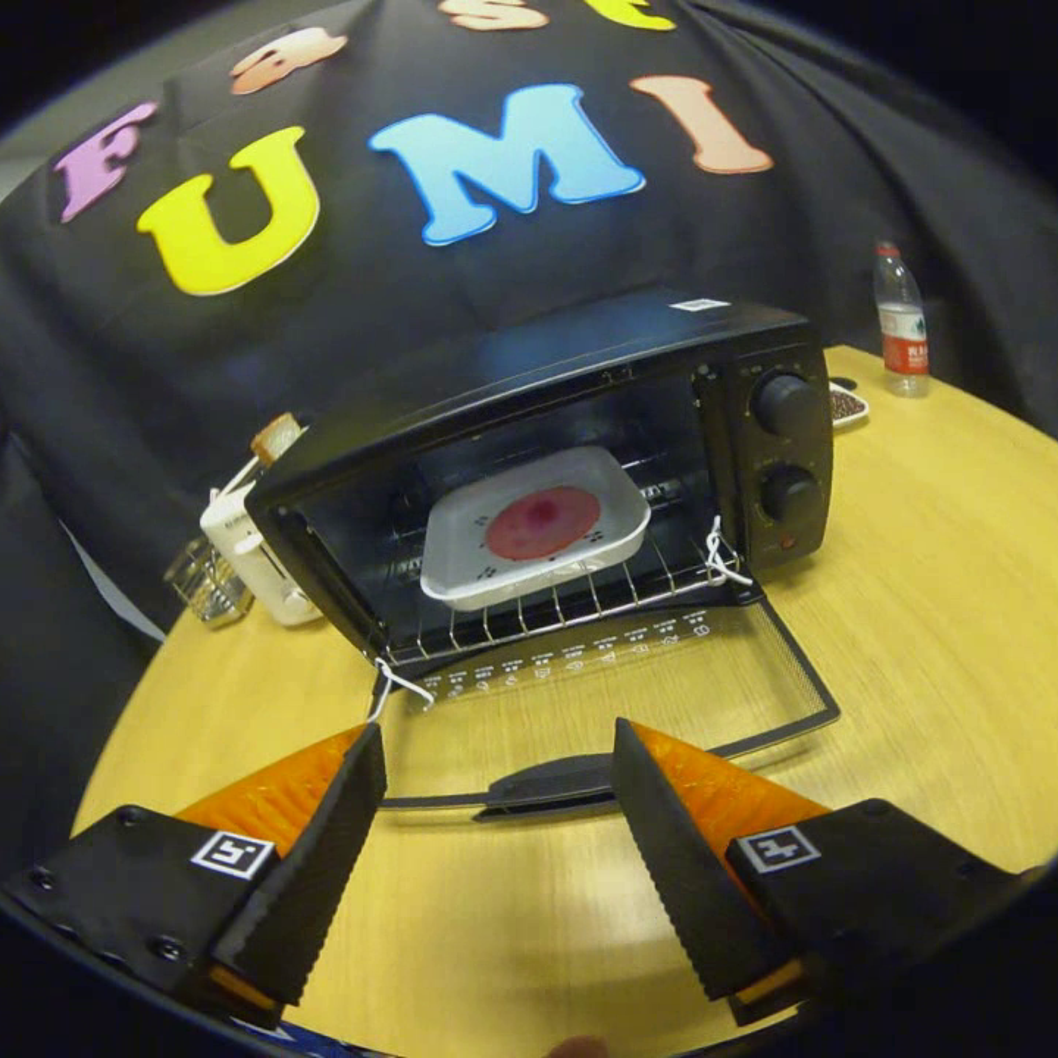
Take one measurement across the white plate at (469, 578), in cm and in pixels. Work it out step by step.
Physical span ≈ 15.8 cm
Edge pixels: (422, 565), (640, 490)
Span in the image = √((640 - 422)² + (565 - 490)²) = 231 px
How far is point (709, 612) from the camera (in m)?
0.287
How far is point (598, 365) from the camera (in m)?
0.206
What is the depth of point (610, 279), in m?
0.565
